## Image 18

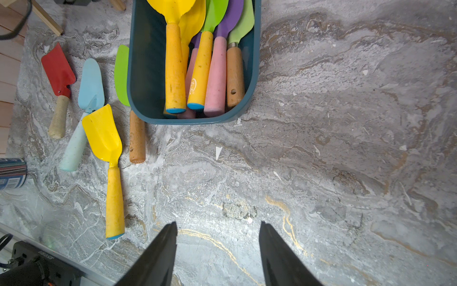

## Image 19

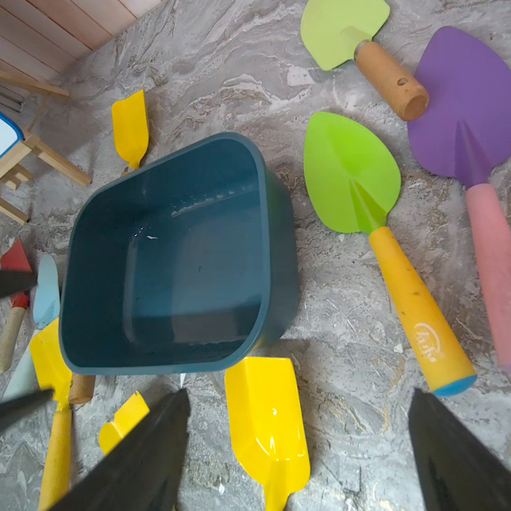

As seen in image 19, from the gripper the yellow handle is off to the right.
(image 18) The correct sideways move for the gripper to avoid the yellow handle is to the right.
